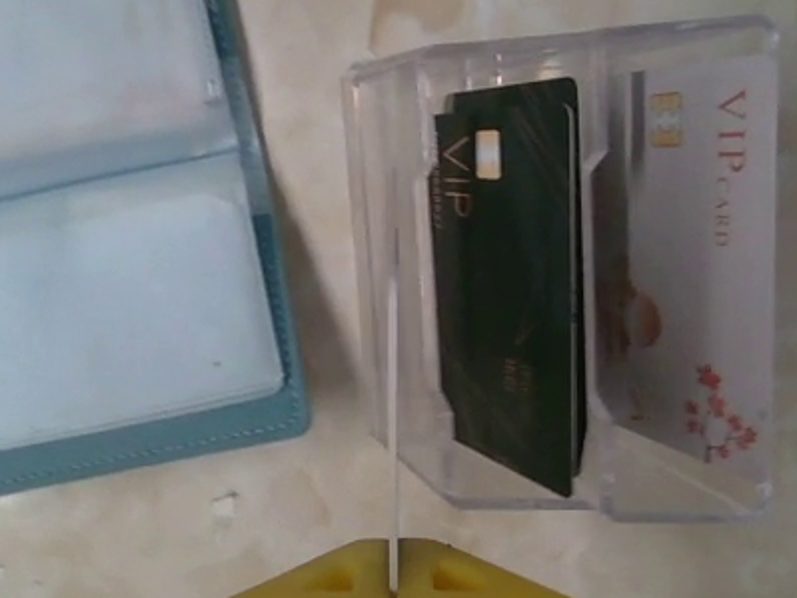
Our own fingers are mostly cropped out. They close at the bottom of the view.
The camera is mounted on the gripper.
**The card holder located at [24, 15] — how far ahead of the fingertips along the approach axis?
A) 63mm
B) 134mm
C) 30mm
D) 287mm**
B)

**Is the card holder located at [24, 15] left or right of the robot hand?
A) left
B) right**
A)

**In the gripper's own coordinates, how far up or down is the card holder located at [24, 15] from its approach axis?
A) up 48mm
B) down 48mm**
A)

